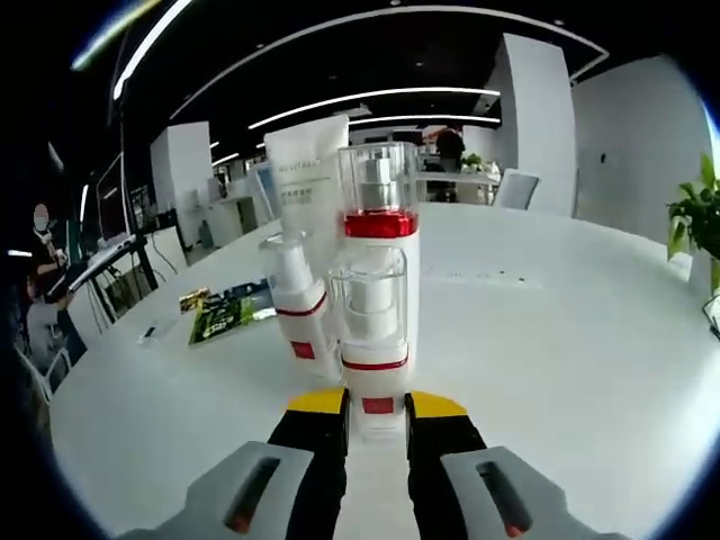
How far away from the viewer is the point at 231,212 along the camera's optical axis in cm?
296.2

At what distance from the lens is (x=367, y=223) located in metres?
0.116

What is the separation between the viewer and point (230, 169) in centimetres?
428.3

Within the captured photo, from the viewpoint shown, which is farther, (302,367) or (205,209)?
(205,209)

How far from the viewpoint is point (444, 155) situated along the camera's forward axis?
3422 millimetres

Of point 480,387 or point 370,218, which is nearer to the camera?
point 370,218

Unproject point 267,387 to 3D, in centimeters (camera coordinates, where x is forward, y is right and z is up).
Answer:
(17.4, -9.2, -9.0)

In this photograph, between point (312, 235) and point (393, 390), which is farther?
point (312, 235)

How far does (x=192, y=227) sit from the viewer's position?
321.2 cm

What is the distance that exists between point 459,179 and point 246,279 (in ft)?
7.548

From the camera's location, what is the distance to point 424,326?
9.20 inches

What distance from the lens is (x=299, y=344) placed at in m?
0.141

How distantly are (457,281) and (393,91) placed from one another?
198.05 inches

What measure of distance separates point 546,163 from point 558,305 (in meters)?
2.518

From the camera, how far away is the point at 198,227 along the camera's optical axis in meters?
3.248

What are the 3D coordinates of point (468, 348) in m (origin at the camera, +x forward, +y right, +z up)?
(0.201, 0.086, -0.061)

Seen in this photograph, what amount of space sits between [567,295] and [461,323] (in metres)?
0.181

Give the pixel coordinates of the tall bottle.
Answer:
(383, 243)

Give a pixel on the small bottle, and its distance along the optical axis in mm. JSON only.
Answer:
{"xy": [371, 338], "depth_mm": 86}
